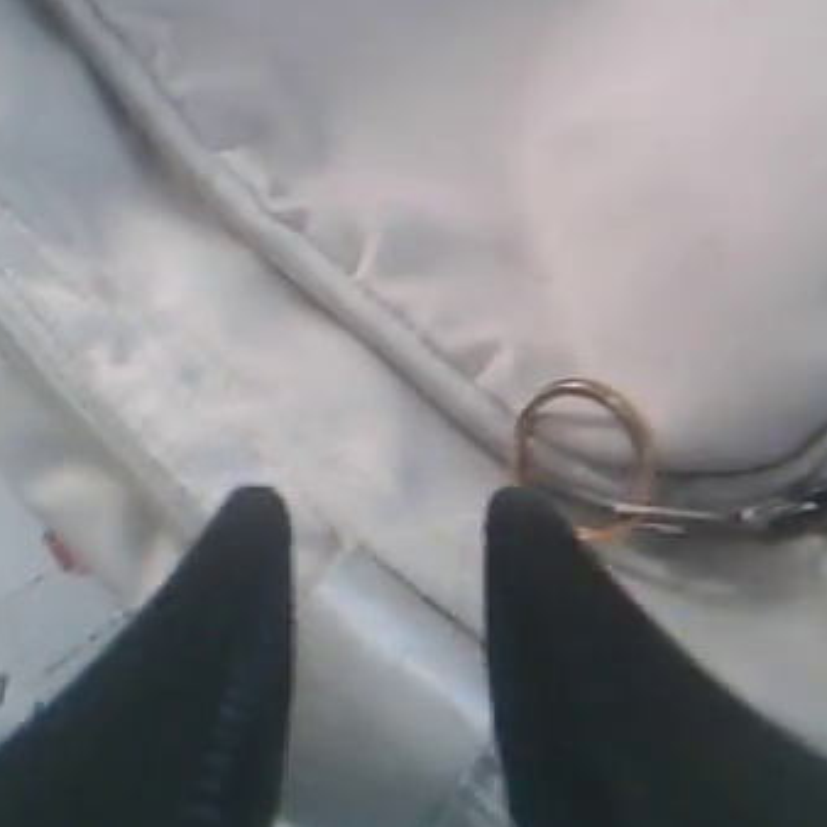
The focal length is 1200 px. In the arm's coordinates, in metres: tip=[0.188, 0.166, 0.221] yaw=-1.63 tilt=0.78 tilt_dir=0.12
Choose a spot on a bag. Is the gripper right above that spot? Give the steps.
Bag: pixel (275, 96)
Going straight down, the gripper lands at: (463, 672)
Offset right in the image ≈ -0.050 m
Offset up in the image ≈ 0.143 m
Image right, in the arm's axes = (cos(yaw), sin(yaw)) = (cos(-1.63), sin(-1.63)) = (-0.059, -0.998)
Image up, in the arm's axes = (-sin(yaw), cos(yaw)) = (0.998, -0.059)
Move = offset right × image right + offset up × image up = -0.050 × (-0.059, -0.998) + 0.143 × (0.998, -0.059) = (0.146, 0.041) m
Target = tip + move = (0.188, 0.166) + (0.146, 0.041) = (0.334, 0.207) m
Length of the move = √(0.146² + 0.041²) = 0.152 m
Lined up (within 0.02 m)? 0.152 ≥ 0.02, so no
